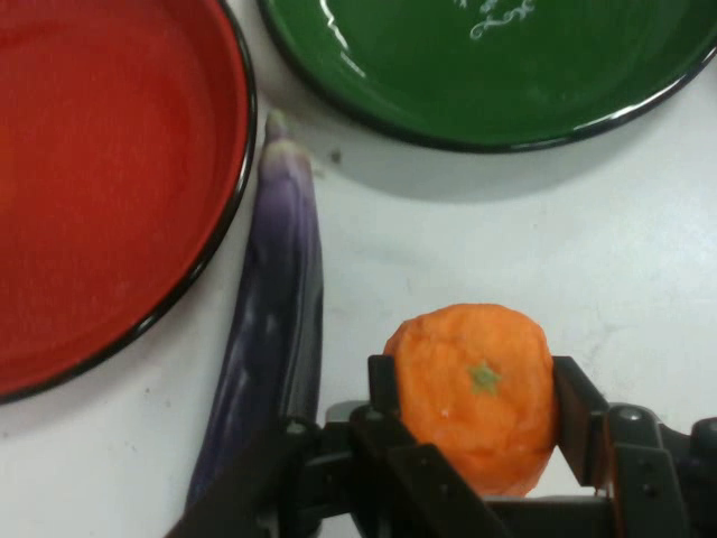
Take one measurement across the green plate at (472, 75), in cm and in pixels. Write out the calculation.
Real size ≈ 16.3 cm
Edges: (300, 75), (694, 75)
Size in the image = 694 − 300 = 394 px
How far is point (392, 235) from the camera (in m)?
0.302
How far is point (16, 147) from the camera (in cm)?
33.7
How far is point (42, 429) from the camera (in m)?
0.295
